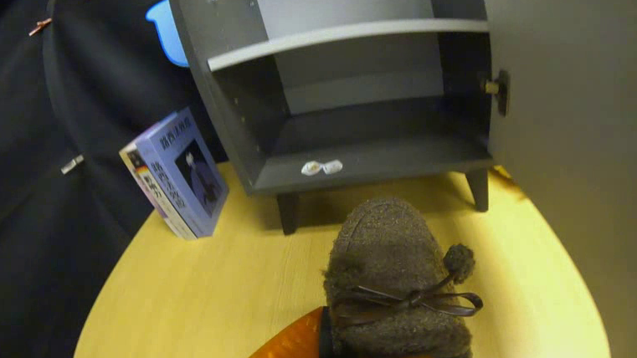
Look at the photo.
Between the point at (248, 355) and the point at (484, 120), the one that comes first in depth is the point at (248, 355).
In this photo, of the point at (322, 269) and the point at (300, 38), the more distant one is the point at (322, 269).
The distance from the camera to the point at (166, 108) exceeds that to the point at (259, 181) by 318 mm.
